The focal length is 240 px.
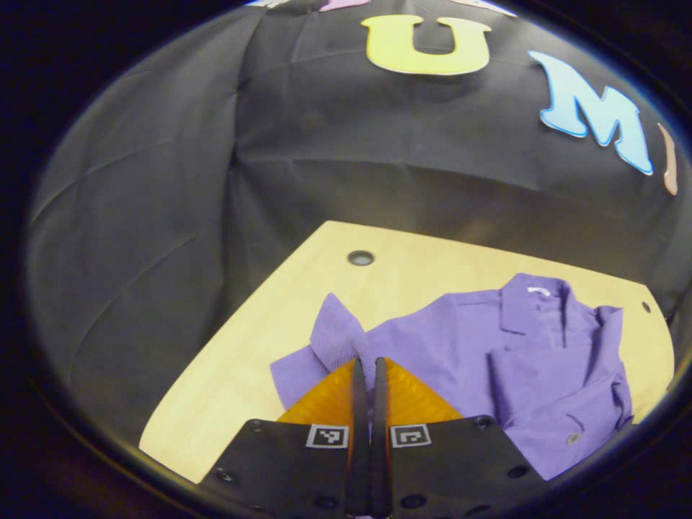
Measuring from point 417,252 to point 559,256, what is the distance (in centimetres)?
41.1

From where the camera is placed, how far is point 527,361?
0.662 feet

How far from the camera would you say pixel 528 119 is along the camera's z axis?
0.290 meters

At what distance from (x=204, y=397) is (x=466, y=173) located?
651 millimetres

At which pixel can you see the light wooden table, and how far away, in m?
(412,262), 0.431 m

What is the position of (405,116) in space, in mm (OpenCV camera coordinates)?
(129, -386, 433)

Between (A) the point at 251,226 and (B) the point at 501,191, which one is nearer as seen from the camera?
(B) the point at 501,191

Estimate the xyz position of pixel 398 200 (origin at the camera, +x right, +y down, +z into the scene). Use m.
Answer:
(0.126, -0.165, 0.540)

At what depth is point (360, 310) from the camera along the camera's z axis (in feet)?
1.065

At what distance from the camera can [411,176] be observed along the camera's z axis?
498 mm

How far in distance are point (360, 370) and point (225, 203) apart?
2.992 ft

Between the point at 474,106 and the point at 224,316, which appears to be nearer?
the point at 474,106

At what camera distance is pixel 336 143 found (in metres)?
0.543

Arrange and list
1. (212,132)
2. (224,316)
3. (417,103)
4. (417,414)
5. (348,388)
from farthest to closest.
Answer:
(224,316) > (212,132) > (417,103) > (348,388) > (417,414)

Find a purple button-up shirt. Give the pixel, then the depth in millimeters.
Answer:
(456, 346), 255 millimeters

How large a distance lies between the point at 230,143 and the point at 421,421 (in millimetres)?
1029

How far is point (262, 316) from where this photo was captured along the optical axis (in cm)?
31.4

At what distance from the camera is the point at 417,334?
275 mm

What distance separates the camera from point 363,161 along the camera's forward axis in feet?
1.750
